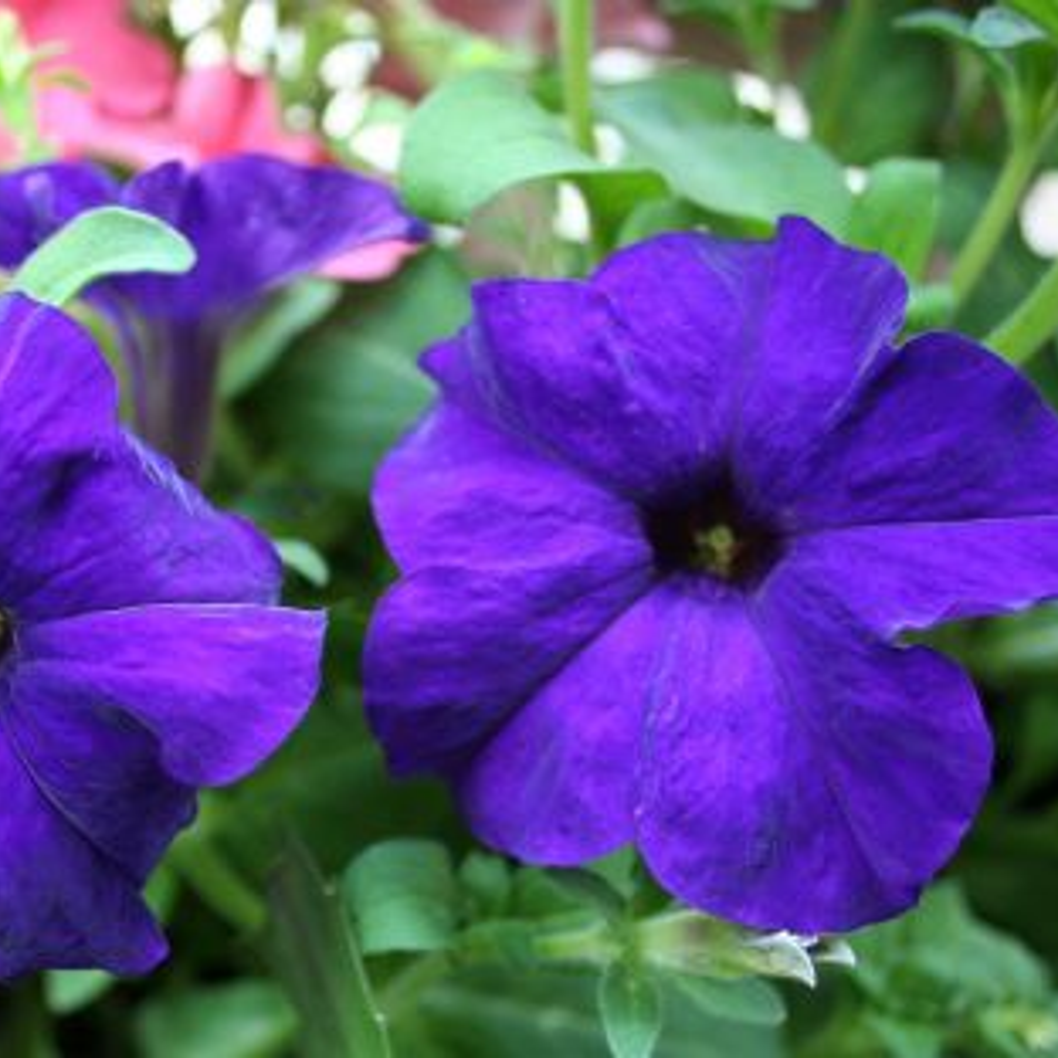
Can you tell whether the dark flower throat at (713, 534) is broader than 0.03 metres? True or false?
false
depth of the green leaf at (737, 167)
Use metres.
0.30 metres
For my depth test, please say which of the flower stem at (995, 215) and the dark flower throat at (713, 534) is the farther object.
the flower stem
